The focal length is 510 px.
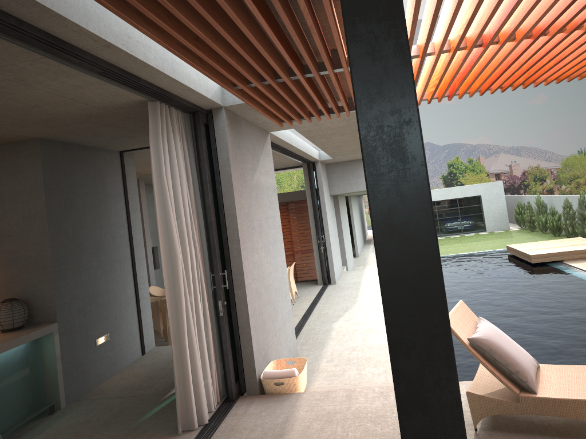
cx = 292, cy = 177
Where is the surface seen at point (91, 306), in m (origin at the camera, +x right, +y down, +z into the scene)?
(-2.46, 1.58, 6.18)

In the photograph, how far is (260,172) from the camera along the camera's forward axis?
256 inches

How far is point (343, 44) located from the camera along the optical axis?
355 centimetres

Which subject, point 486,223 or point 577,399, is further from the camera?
point 486,223

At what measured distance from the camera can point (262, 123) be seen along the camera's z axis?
658cm

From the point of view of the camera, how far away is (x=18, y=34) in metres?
2.67

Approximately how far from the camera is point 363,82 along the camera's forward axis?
102 cm

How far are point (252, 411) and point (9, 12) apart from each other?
3.86m

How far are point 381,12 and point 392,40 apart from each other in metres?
0.06

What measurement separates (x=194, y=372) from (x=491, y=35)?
367 cm

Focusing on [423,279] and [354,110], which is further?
[354,110]

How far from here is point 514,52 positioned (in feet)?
13.3

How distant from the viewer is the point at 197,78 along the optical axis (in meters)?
4.56

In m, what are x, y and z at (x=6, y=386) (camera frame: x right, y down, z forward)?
(-2.78, 2.04, 4.91)

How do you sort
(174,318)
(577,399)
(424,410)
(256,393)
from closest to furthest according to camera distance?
(424,410) < (577,399) < (174,318) < (256,393)

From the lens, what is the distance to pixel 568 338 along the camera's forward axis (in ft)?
21.5

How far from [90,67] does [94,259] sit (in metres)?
3.67

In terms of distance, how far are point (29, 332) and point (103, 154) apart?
8.58 ft

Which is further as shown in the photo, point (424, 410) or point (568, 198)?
point (568, 198)

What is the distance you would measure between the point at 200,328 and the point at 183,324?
33 centimetres

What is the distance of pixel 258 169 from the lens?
6425 millimetres

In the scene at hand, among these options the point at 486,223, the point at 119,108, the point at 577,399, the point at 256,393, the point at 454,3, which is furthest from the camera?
the point at 486,223

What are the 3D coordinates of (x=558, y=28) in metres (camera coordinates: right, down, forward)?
(1.77, -0.99, 3.37)
